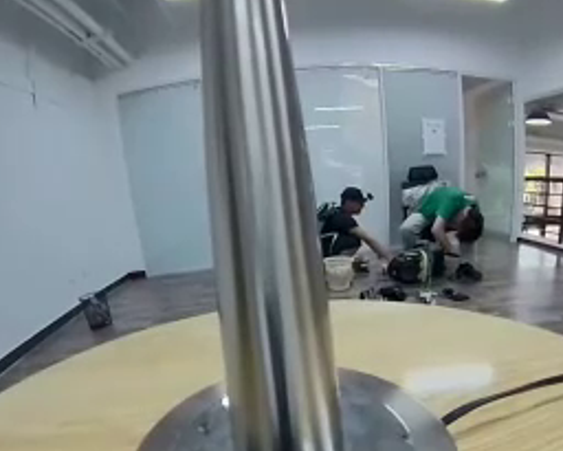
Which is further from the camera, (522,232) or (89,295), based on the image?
(522,232)

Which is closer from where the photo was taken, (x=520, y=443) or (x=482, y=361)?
(x=520, y=443)

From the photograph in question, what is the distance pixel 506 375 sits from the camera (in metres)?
0.21

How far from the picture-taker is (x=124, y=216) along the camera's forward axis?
4.25 m

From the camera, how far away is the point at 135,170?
4.34 meters

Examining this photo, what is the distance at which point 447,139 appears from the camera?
14.674 ft

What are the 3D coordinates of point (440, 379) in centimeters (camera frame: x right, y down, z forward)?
(12.3, 11.0, 21.6)

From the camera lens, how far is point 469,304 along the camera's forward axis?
2.24m

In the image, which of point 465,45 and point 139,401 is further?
point 465,45

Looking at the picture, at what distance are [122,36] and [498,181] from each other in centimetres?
569.7

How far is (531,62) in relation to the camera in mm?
4175

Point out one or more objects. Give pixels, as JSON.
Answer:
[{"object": "lamp post", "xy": [262, 221]}]

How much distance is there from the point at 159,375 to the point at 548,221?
21.128ft

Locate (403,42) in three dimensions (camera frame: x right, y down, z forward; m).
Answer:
(1.579, -2.508, 4.318)

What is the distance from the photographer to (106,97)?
4182 millimetres

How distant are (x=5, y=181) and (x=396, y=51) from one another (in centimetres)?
460.9

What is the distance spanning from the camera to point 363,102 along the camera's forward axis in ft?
14.37

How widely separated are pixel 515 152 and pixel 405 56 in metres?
2.14
